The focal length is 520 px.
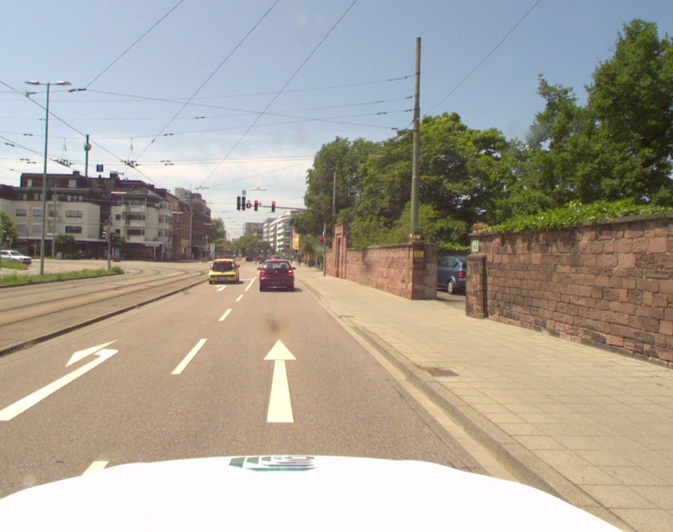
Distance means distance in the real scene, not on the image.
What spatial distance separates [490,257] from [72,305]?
11.7 meters

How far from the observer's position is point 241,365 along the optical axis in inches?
288

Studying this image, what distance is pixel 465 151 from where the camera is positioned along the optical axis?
44486mm

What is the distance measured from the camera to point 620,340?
8.32 metres

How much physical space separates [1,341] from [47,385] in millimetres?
3486

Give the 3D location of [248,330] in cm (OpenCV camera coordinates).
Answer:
(-190, 132, 1088)

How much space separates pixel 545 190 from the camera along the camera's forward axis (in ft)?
125

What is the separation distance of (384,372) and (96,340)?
18.6ft

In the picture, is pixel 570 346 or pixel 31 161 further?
pixel 31 161

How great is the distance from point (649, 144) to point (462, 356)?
3413 cm

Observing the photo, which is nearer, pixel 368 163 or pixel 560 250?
pixel 560 250

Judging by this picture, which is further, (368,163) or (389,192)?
(368,163)

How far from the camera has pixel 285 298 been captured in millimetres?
19214

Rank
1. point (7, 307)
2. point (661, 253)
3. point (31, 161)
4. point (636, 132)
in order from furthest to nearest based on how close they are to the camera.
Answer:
point (636, 132) → point (31, 161) → point (7, 307) → point (661, 253)

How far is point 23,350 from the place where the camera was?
27.0 feet

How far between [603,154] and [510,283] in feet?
85.7

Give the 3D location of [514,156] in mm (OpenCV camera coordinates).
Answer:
(12934, -8123, 41450)

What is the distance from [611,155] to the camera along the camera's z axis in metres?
33.7

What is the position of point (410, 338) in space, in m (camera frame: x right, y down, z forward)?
(1.19, 1.23, 9.31)

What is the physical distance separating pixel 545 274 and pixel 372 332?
342cm

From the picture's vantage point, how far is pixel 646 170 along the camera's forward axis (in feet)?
106

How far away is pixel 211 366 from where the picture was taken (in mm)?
7255

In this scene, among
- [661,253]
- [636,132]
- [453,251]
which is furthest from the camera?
[636,132]
